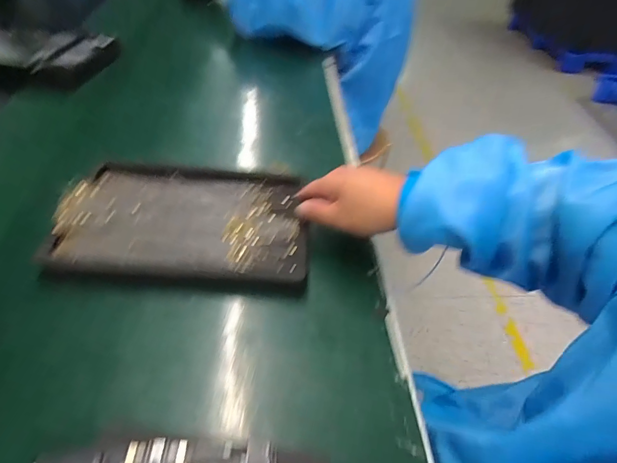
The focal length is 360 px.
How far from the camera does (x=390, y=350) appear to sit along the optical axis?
1.064 ft

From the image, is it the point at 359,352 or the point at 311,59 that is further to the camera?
the point at 311,59

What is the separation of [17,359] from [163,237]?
168 millimetres

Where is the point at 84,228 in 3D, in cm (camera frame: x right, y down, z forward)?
(-21.8, -0.3, 34.7)

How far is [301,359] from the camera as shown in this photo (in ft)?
1.01

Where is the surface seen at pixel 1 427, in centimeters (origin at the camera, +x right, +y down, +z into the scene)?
(-26.5, 16.9, 30.8)

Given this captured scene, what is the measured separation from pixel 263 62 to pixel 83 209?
567mm

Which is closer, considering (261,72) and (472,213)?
(472,213)

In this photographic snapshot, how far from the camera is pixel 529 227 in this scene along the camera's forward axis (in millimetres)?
278

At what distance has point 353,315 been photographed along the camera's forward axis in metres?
0.34

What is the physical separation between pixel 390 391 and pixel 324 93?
2.306 feet

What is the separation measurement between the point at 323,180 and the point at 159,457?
265 millimetres

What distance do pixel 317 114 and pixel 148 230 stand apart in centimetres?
64.4

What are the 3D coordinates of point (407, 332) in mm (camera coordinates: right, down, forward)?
(322, 329, 1166)

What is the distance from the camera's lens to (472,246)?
0.956ft

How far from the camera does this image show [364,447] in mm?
275

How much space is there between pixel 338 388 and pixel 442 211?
6.65 inches

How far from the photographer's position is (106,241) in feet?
1.13

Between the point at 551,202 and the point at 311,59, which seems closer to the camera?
the point at 551,202

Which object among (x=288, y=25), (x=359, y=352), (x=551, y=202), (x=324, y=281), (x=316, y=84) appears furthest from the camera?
(x=316, y=84)

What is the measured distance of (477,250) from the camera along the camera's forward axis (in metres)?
0.29

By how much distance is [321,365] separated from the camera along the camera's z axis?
1.008ft

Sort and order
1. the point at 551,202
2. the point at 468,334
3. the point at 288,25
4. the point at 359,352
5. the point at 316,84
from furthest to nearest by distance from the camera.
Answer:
the point at 468,334 → the point at 316,84 → the point at 288,25 → the point at 359,352 → the point at 551,202
